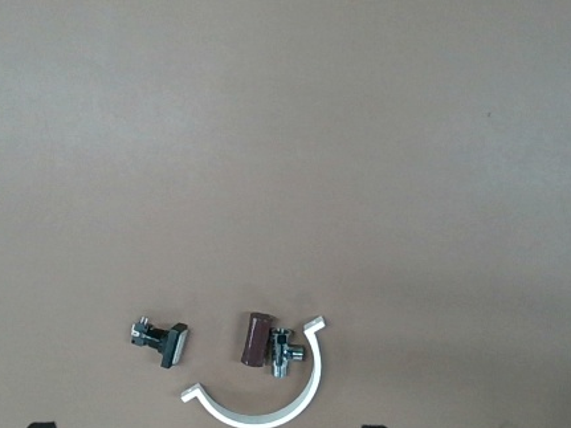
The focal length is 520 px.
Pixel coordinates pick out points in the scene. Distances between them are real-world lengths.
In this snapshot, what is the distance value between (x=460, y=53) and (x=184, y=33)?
31.5 centimetres

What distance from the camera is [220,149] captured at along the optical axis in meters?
0.61

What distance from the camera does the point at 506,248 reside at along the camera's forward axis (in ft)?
2.08

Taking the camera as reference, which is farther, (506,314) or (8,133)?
(506,314)

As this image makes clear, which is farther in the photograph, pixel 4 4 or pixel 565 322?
pixel 565 322

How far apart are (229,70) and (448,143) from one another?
0.876ft

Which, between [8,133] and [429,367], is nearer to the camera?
[8,133]

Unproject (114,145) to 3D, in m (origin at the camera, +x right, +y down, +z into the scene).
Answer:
(-0.203, -0.081, 0.602)

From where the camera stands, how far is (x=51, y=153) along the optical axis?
0.60 m

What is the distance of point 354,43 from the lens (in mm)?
611

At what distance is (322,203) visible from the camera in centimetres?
61.9

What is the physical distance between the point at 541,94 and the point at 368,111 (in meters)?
0.20

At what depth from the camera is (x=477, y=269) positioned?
633mm

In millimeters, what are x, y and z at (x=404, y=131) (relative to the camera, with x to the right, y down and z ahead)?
(136, -94, 619)

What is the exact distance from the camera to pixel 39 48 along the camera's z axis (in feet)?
1.94

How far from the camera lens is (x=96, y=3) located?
59.2 centimetres

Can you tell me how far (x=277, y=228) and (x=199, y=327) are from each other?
0.16 m

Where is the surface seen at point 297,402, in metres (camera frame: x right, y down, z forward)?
(0.015, 0.232, 0.619)

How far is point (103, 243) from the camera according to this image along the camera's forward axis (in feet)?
1.99

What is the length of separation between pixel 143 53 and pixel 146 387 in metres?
0.40

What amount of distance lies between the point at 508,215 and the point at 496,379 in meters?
0.20
